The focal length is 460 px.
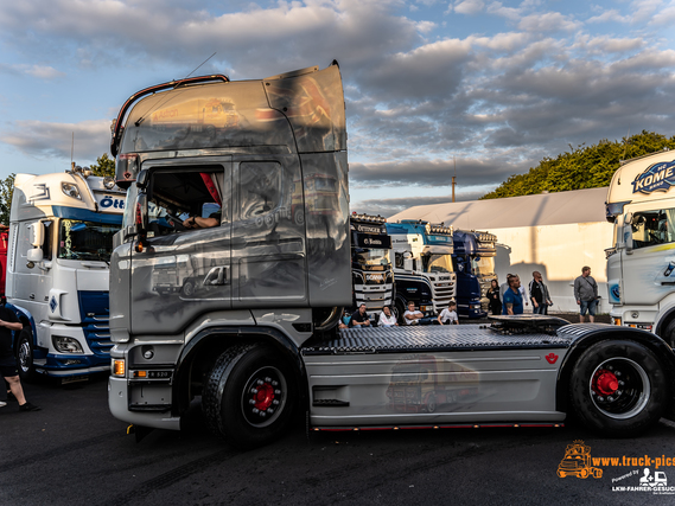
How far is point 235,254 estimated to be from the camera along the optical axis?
4.41 meters

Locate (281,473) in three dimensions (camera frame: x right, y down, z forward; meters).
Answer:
(-0.48, 1.91, 4.01)

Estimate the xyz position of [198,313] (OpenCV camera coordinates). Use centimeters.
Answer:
(-132, 58, 439)

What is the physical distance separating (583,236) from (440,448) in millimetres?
17497

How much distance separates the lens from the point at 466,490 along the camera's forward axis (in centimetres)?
363

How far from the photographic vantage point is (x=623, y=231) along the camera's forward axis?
28.7 feet

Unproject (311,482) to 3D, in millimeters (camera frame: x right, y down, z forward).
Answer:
(-216, 1900, 3817)

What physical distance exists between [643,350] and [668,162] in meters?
5.52

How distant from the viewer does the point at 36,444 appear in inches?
195

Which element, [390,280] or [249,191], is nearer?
[249,191]

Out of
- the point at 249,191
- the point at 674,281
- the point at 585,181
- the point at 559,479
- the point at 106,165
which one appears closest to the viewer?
the point at 559,479

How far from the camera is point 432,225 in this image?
16.7m

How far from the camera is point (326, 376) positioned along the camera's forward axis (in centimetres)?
444

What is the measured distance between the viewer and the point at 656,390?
4592 millimetres

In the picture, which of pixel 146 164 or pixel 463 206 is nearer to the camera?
pixel 146 164

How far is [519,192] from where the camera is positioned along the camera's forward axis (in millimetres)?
47578

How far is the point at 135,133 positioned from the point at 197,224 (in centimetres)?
116

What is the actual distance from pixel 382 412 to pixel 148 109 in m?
3.84

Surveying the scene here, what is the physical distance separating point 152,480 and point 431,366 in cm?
267

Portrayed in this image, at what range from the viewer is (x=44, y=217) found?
739 cm

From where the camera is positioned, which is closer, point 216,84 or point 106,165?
point 216,84

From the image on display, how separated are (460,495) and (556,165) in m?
40.4

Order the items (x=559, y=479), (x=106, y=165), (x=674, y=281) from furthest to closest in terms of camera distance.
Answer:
(x=106, y=165) → (x=674, y=281) → (x=559, y=479)
